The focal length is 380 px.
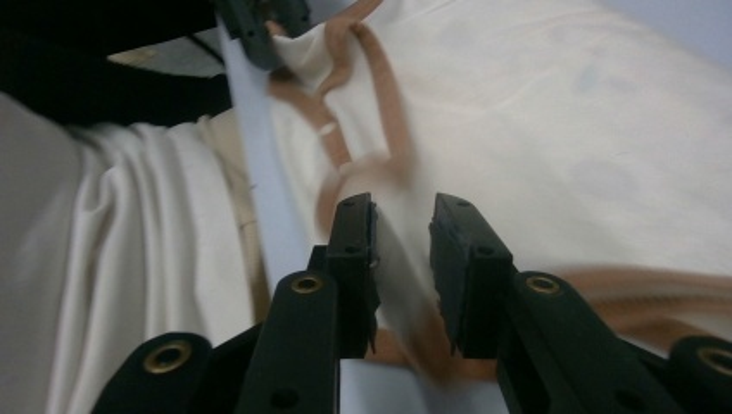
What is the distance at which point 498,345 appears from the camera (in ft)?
0.244

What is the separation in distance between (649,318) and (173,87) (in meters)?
0.348

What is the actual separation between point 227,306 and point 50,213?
3.66 inches

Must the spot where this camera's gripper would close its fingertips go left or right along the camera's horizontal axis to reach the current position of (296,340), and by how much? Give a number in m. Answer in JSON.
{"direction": "left", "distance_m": 0.019}

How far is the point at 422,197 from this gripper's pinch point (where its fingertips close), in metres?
0.046

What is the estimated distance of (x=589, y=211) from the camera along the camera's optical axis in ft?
0.478

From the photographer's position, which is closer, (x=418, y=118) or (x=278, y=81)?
(x=418, y=118)

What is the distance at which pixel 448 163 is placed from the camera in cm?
16.9

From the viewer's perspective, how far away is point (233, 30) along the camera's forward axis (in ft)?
0.611

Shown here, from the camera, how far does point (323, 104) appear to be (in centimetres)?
20.1

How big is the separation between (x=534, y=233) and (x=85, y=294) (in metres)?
0.190

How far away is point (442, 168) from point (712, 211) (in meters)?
0.101

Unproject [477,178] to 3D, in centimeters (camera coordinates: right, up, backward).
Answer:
(4.8, 1.2, -16.2)

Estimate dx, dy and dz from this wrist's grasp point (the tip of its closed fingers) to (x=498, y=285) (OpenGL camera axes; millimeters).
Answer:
(17, -9, 40)

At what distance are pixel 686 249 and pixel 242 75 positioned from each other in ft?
0.784

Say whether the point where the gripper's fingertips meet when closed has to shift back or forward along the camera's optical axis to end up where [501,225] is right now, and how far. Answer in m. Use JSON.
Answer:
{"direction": "forward", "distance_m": 0.035}

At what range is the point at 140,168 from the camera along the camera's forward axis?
225 mm

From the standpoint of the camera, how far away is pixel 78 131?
255mm

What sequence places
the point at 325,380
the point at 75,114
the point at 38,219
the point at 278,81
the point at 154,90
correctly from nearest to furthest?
the point at 325,380, the point at 38,219, the point at 278,81, the point at 75,114, the point at 154,90

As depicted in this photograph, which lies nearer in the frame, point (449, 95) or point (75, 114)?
point (449, 95)

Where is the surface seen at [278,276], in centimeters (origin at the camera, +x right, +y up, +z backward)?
(-3.3, -2.7, -14.5)

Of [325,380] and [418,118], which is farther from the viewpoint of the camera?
[418,118]

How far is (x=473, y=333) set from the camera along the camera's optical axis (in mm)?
75

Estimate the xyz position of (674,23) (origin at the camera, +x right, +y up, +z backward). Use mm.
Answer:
(170, 101, -205)

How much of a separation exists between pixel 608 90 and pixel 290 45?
0.157 m

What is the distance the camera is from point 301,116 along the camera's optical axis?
0.199 m

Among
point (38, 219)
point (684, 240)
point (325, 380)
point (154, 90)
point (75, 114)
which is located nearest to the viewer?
point (325, 380)
